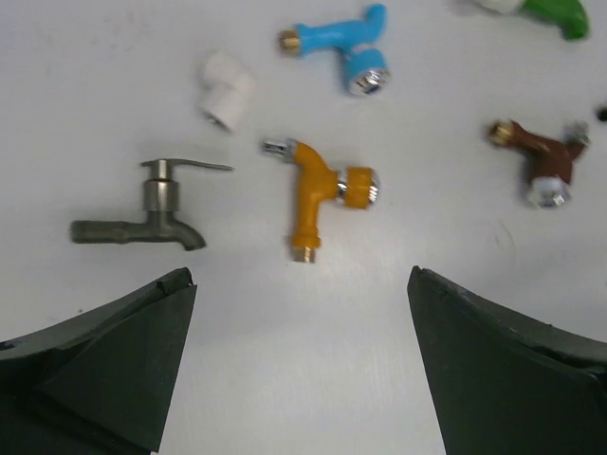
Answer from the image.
Hand placement for shoving the blue faucet at [353, 37] away from the gripper: right or left side of it, from the camera's view? left
If the blue faucet at [353, 37] were stacked directly on top of the white fitting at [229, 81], which way would the blue faucet at [353, 37] have to shift sideways in the image: left or right? left
If a vertical line swept across the image from left to right, which would it hit last: the orange faucet at [353, 185] or the white fitting? the orange faucet
To bring the orange faucet at [353, 185] and the gripper together by moving only the gripper, which way should it go in the camera view: right or left? right
